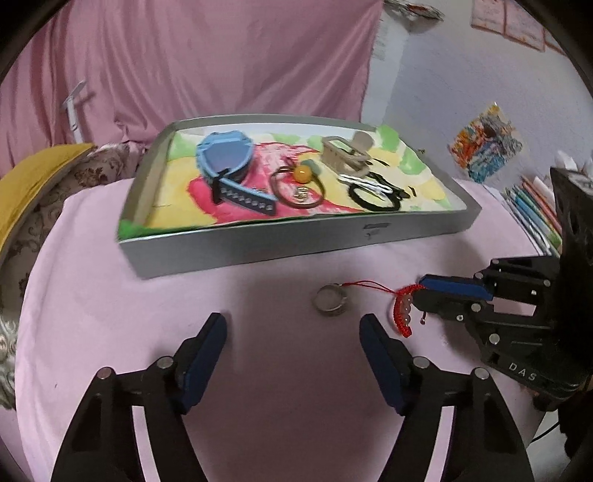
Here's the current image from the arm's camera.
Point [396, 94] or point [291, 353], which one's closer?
Point [291, 353]
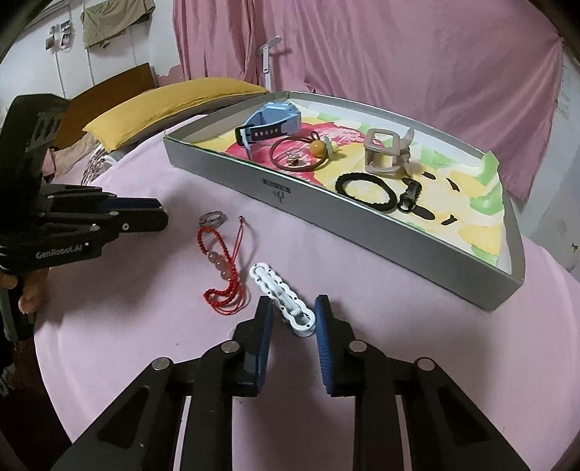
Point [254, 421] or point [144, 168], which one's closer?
Point [254, 421]
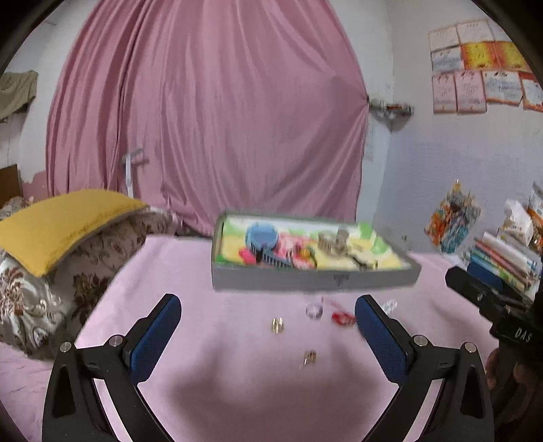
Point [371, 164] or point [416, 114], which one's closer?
Point [416, 114]
